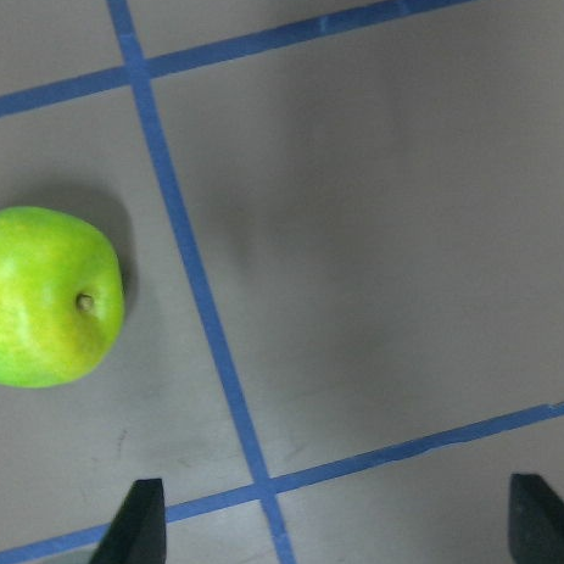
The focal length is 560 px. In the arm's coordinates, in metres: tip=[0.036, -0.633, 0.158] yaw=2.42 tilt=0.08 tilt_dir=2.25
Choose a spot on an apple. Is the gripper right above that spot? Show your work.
Apple: pixel (23, 295)
Where the gripper would land: (292, 353)
Offset right in the picture ≈ -0.117 m
Offset up in the picture ≈ 0.046 m
Picture right, in the arm's axes = (cos(yaw), sin(yaw)) = (cos(2.42), sin(2.42)) = (-0.751, 0.661)
Picture up, in the arm's axes = (-sin(yaw), cos(yaw)) = (-0.661, -0.751)
Move = offset right * picture right + offset up * picture up = -0.117 * (-0.751, 0.661) + 0.046 * (-0.661, -0.751) = (0.057, -0.112) m
New position = tip + move = (0.036, -0.633) + (0.057, -0.112) = (0.093, -0.745) m
Distance to move = sqrt(0.057^2 + (-0.112)^2) = 0.126 m
Lined up (within 0.02 m)? 0.126 >= 0.02, so no
